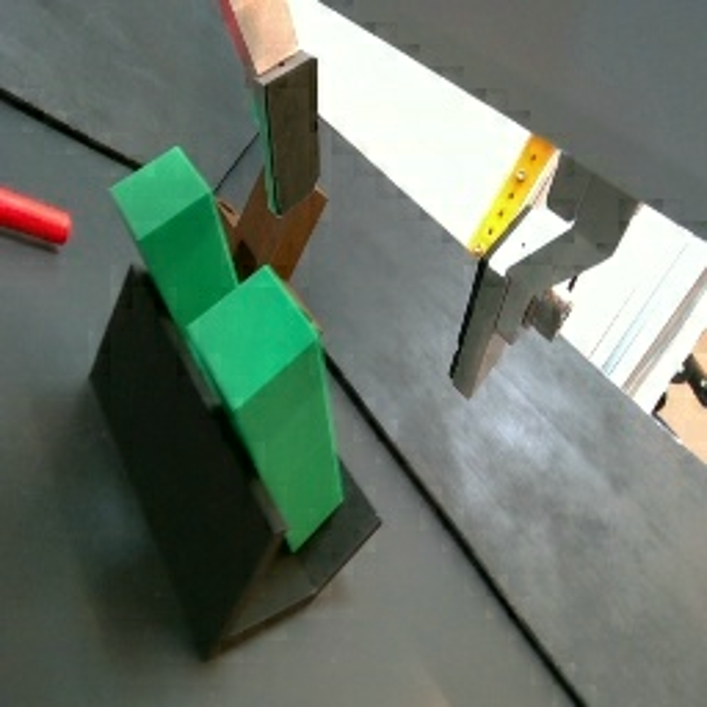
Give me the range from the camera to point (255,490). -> About 141 millimetres from the camera.
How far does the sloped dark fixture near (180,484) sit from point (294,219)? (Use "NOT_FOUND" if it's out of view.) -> Looks like 251 millimetres.
